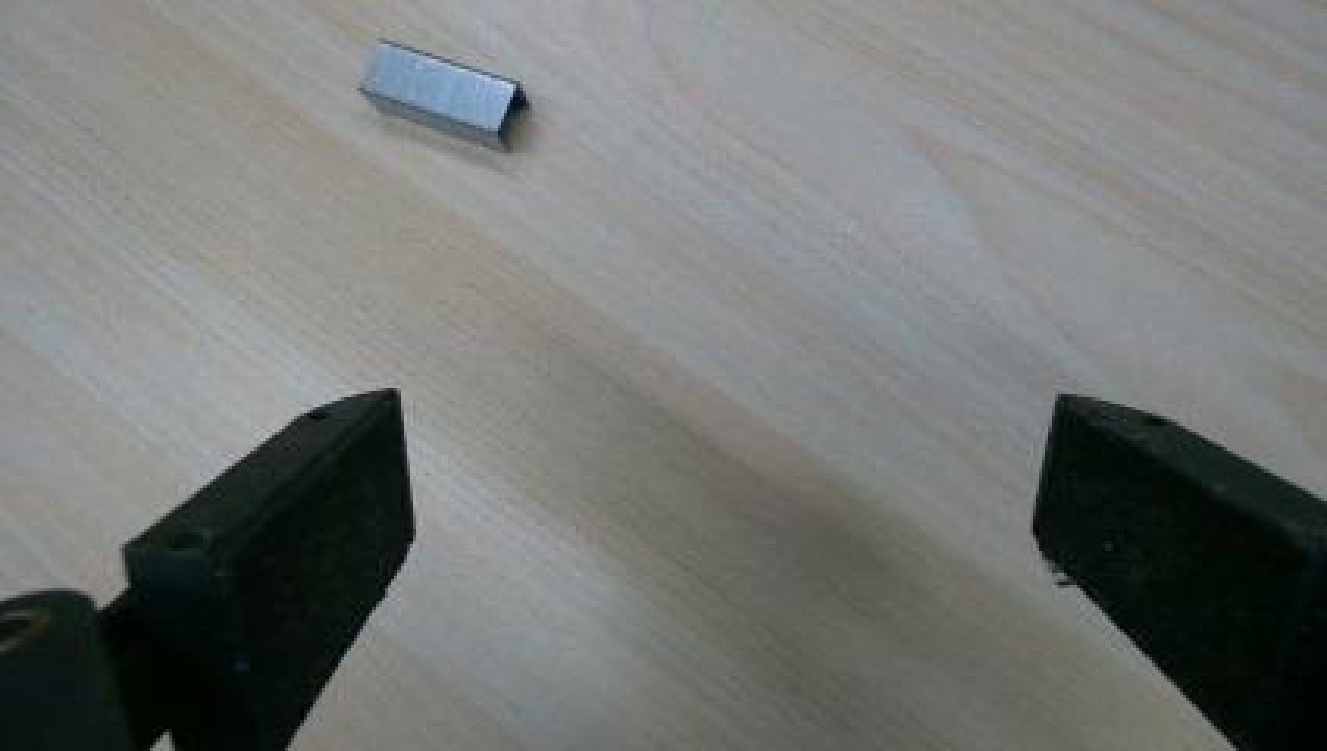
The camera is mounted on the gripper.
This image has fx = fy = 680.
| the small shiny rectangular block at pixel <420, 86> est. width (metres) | 0.014 |
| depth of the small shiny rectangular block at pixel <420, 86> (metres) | 0.144 |
